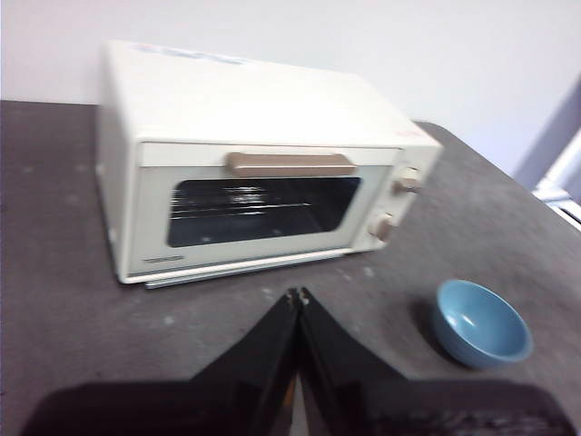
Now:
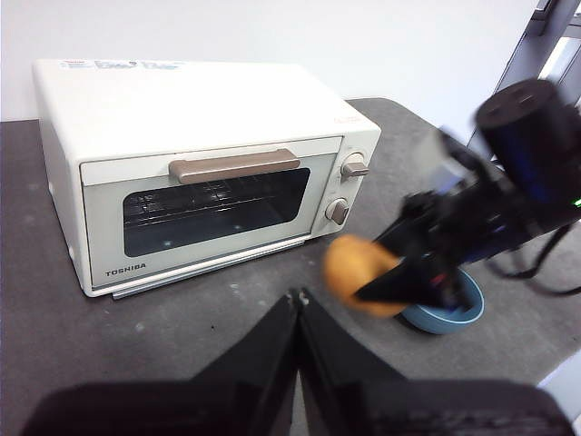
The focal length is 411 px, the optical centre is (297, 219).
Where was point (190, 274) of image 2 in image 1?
[224, 273]
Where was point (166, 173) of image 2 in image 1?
[221, 163]
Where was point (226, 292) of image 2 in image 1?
[258, 296]
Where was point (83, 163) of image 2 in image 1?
[143, 143]
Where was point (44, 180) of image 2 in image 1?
[92, 163]
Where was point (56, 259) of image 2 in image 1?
[95, 241]
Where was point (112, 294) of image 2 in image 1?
[145, 283]
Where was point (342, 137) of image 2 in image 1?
[401, 150]
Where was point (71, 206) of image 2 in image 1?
[120, 187]
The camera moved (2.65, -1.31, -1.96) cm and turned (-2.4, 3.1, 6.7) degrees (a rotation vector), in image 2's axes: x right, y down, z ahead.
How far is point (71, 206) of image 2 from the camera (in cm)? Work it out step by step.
In image 1: (120, 187)
Lens distortion: small
With the camera's turn undone = (120, 187) rotated by (2.4, -3.1, -6.7) degrees = (89, 191)
Parallax in x = 89 − 71 = 18 px
Pixels from centre = 89 − 297 = -208 px
Depth = (focal length × move right − pixels from centre × move ahead) / parallax = (411 × 2.65 − (-208) × (-1.96)) / 18 = (1089.15 − 407.68) / 18 = 681.47 / 18 = 37.9 cm
